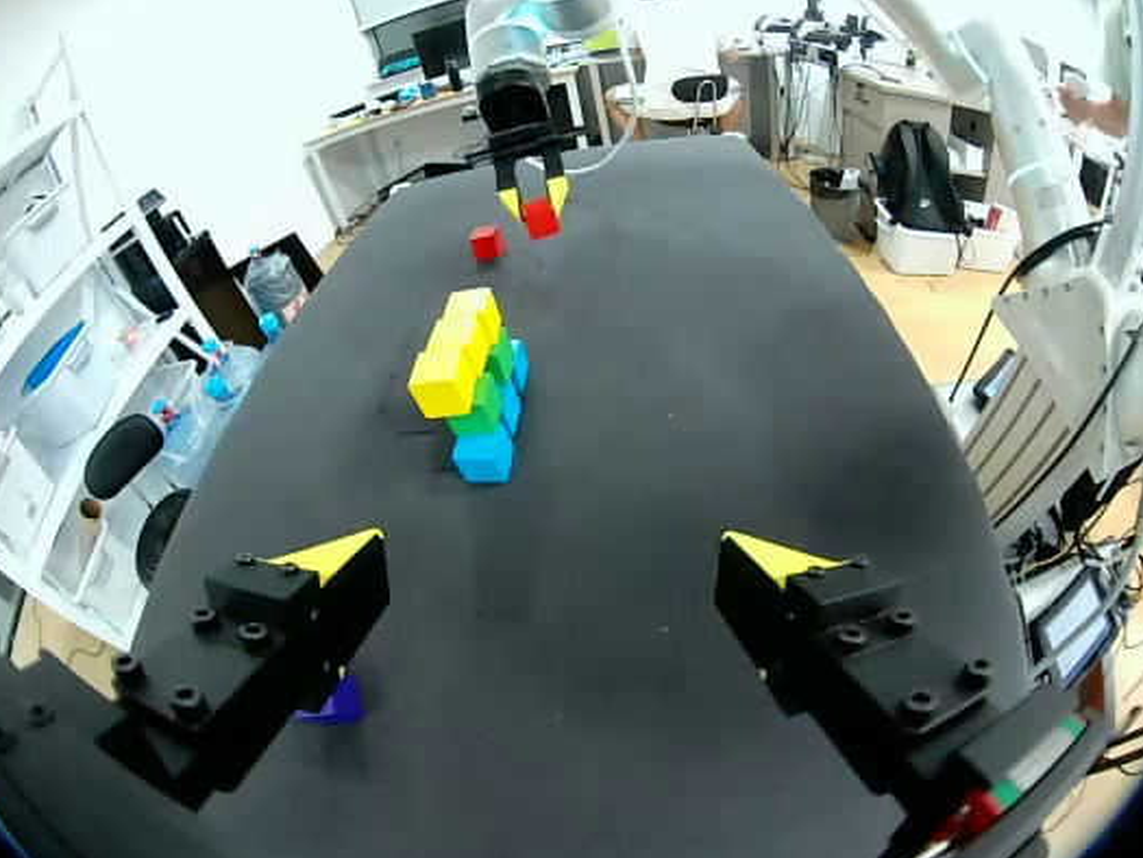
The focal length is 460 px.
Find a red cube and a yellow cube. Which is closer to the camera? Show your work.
Red cube: at (488, 240), depth ≈ 52.4 cm
Yellow cube: at (438, 382), depth ≈ 26.2 cm
Depths: 26.2 < 52.4
Closer: yellow cube
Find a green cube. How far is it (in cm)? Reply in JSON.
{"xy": [482, 421], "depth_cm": 29.1}
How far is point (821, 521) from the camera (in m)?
0.234
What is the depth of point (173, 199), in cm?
159.8
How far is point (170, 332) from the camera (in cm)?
120.1
